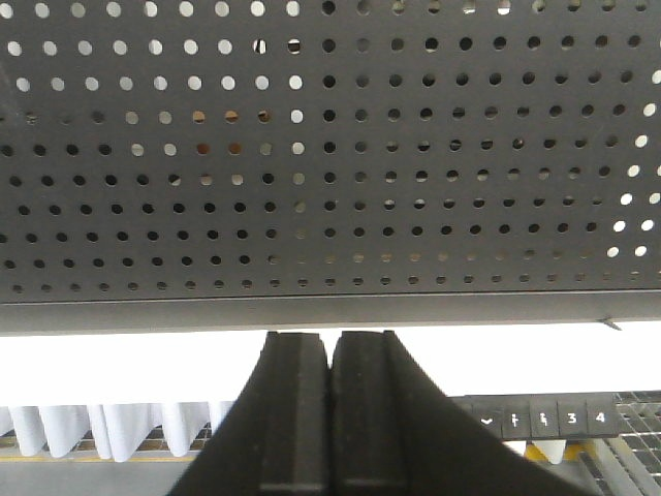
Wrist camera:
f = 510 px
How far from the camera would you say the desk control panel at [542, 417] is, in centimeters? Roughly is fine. 29 centimeters or so.
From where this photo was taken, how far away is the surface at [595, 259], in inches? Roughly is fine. 11 inches.
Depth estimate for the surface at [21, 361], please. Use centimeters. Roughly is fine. Maybe 29 centimeters.
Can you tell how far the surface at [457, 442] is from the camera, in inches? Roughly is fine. 3 inches or so.
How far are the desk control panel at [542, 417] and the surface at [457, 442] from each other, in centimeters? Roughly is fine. 26 centimeters or so.
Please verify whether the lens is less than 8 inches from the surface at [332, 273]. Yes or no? No
